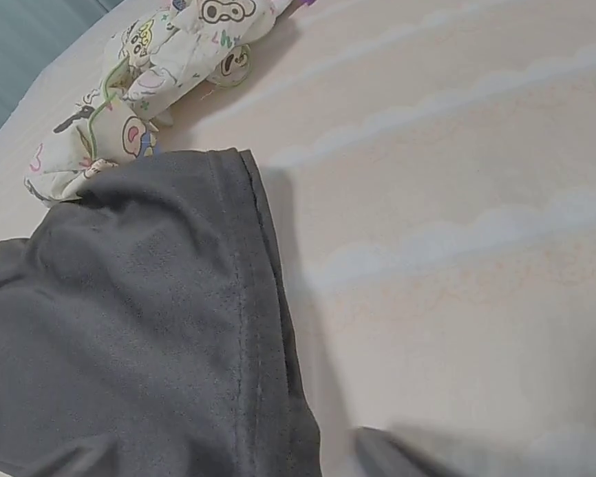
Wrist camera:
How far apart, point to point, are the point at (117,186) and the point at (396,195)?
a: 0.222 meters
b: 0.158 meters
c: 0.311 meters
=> b
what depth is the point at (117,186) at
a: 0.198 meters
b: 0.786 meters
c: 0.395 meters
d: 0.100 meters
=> a
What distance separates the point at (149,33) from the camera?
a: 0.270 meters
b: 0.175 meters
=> a
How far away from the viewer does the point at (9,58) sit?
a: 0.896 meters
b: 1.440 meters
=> b
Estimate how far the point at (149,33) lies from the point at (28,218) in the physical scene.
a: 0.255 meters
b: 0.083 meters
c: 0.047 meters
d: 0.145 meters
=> a
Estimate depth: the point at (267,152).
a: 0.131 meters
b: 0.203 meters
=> b
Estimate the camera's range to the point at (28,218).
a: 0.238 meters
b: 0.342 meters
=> b
